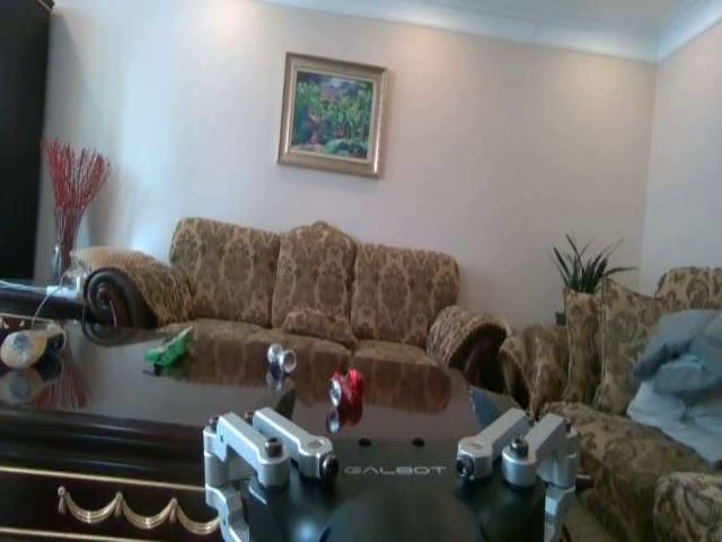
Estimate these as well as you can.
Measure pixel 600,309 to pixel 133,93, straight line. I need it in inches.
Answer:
approx 132.3 inches
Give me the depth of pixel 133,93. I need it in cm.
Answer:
It's roughly 286.3 centimetres from the lens.
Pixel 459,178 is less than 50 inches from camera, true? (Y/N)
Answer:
N
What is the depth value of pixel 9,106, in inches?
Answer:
Roughly 100.1 inches.
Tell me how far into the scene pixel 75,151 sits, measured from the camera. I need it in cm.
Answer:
Its depth is about 284.9 centimetres.
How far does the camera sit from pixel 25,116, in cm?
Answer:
About 266.1 centimetres.
